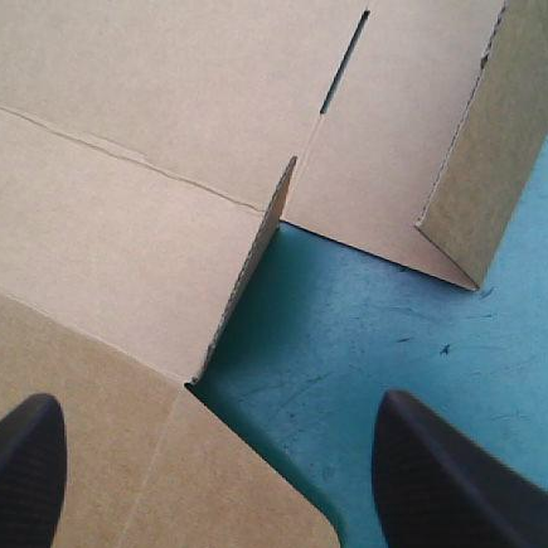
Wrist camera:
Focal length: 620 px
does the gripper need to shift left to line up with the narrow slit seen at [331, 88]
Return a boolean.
False

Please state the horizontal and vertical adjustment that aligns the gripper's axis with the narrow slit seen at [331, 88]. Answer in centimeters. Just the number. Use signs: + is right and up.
[6.5, 4.7]

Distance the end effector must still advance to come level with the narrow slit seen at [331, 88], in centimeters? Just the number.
24.5

